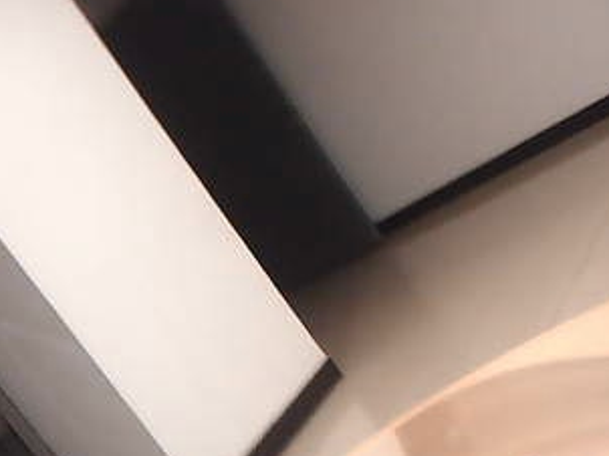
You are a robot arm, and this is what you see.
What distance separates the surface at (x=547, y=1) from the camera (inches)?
175.3 inches
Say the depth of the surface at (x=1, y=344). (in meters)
3.213 meters
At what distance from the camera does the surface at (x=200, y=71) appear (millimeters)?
5184 millimeters
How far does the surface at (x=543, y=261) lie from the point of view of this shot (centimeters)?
350.8 centimeters
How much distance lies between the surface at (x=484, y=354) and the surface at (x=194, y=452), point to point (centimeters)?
106.5 centimeters
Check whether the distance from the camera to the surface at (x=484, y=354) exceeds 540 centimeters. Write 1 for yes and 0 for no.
0
